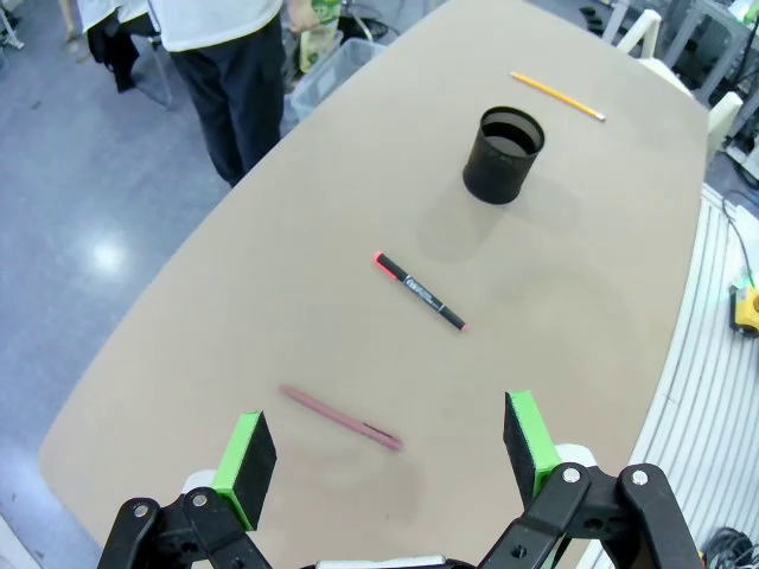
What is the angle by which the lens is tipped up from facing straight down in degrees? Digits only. 23
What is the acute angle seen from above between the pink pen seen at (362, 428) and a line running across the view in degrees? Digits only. 26
